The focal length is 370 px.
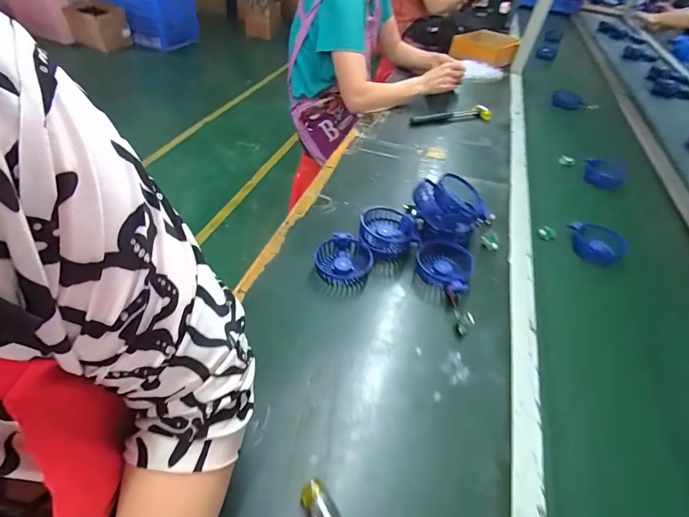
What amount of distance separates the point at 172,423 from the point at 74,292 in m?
0.131

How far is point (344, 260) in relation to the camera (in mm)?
599

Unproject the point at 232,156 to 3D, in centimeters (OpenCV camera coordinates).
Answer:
(-63.7, -58.3, 211.5)

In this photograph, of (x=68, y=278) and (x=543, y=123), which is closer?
(x=68, y=278)

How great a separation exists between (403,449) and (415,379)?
86 millimetres

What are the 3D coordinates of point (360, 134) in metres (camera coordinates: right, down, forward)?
(0.039, -0.305, 0.914)

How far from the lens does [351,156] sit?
2.769 ft

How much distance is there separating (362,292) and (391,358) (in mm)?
122

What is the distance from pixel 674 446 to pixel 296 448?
0.664m

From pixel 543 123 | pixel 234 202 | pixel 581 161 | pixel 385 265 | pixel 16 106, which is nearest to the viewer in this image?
pixel 16 106

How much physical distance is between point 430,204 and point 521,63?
1112mm

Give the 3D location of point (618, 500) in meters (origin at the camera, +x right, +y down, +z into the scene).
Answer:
(0.476, 0.420, 0.646)

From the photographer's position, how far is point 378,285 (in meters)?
0.593

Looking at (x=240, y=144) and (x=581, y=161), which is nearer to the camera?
(x=581, y=161)

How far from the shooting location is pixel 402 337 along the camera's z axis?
20.42 inches

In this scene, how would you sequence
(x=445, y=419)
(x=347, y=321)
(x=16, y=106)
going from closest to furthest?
(x=16, y=106)
(x=445, y=419)
(x=347, y=321)

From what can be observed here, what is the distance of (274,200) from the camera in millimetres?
1893

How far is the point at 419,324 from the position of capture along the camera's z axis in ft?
1.772

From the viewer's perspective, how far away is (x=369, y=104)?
98.4 cm

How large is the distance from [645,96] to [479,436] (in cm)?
156.3

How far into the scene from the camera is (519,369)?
0.496 m

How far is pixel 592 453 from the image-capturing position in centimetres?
69.5

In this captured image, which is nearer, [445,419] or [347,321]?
[445,419]
